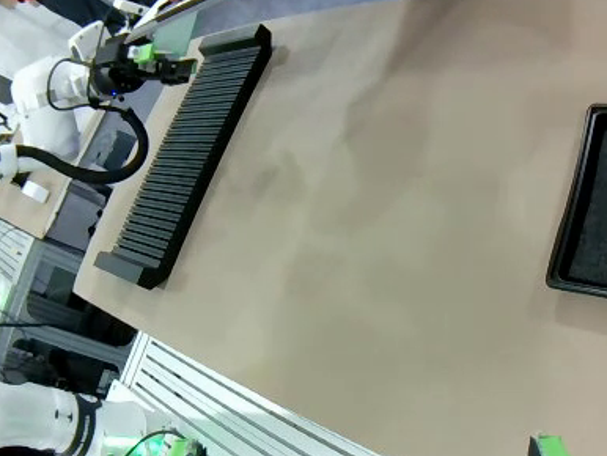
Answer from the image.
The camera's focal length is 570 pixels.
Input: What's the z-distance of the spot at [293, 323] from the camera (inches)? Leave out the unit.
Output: 26.4
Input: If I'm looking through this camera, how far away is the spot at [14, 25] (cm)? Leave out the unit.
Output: 465.3
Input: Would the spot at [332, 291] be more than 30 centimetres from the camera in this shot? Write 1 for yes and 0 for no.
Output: 1
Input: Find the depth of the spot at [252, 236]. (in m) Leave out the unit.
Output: 0.784
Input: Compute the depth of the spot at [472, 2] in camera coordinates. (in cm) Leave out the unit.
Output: 69.6
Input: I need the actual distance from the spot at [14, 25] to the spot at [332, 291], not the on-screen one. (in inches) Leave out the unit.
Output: 207.7
